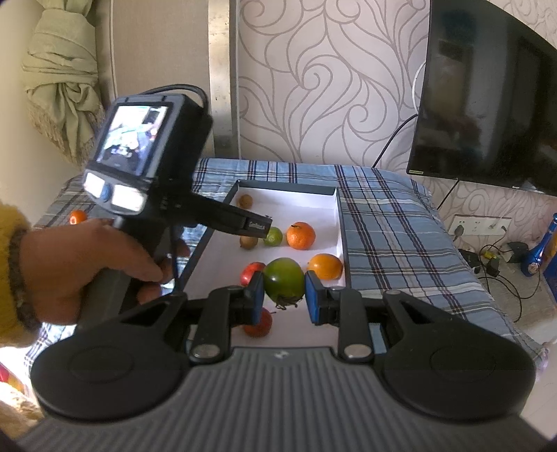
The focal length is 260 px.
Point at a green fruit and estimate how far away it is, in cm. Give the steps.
Position in the image: (283, 275)
Edges: (282, 257), (285, 305)
Apparent span = sqrt((285 - 282)**2 + (305 - 257)**2) = 48 px
Physical span ~ 2.7 cm
Depth = focal length * physical span / apparent span = 260 * 2.7 / 48 = 14.6 cm
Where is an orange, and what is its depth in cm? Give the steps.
Position in the image: (300, 234)
Edges: (286, 235), (315, 235)
Apparent span = 315 - 286 = 29 px
Physical span ~ 3.8 cm
Depth = focal length * physical span / apparent span = 260 * 3.8 / 29 = 34.1 cm
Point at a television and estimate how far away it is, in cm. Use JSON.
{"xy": [486, 126], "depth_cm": 50.8}
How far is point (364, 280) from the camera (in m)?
0.306
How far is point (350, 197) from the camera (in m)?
0.471
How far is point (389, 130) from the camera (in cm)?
63.1
